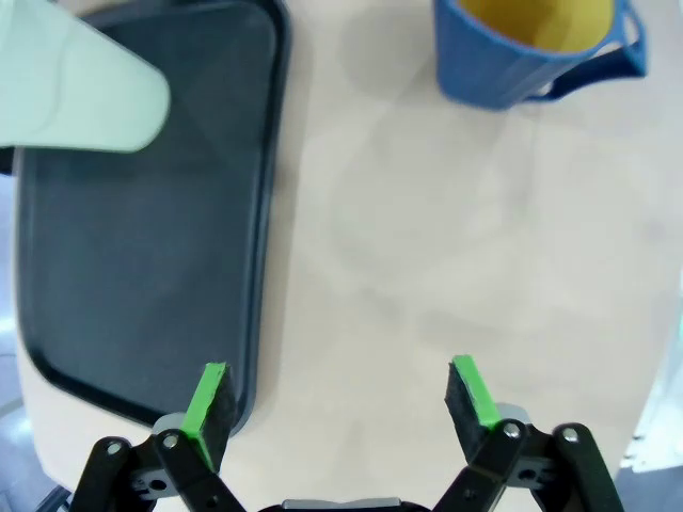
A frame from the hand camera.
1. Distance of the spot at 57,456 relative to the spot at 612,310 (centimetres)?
56.3 centimetres
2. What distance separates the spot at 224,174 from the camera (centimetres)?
24.6 centimetres
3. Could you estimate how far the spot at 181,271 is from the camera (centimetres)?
25.9 centimetres
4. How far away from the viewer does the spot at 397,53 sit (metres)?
0.223 metres
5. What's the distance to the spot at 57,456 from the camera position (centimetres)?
32.2 centimetres
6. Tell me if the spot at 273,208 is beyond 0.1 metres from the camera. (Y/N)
Y
